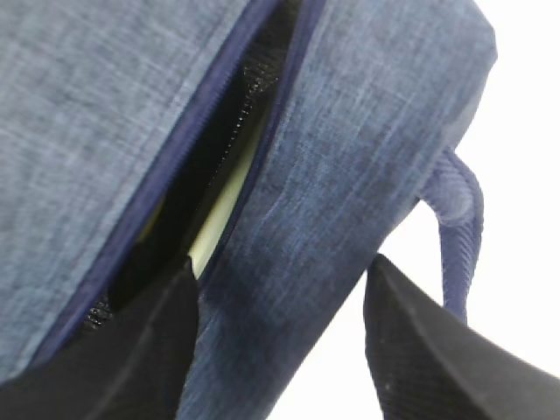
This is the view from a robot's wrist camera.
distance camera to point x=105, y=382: 65 mm
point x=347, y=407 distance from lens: 313 mm
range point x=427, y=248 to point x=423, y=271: 17 mm
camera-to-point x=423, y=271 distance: 306 mm
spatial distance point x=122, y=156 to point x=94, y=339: 37 mm
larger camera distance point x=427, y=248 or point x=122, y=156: point x=427, y=248
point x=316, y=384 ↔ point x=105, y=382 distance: 274 mm
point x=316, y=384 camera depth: 311 mm
